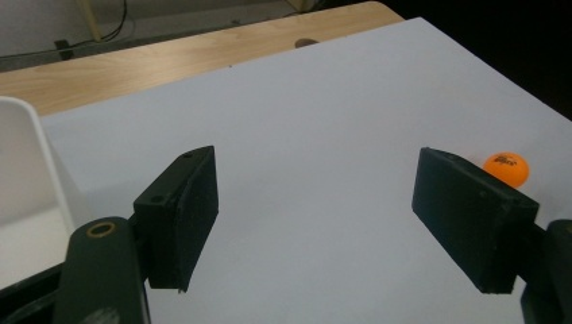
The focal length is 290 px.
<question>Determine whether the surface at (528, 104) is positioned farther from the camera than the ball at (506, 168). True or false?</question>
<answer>True.</answer>
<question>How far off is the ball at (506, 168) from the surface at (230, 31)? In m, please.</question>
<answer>About 0.396 meters.</answer>
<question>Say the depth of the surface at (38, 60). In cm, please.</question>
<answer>About 125.8 centimeters.</answer>
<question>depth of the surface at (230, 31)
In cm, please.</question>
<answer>About 43.8 centimeters.</answer>
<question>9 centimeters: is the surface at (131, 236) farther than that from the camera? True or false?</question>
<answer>False.</answer>
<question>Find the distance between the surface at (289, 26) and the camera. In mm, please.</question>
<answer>About 476 millimeters.</answer>
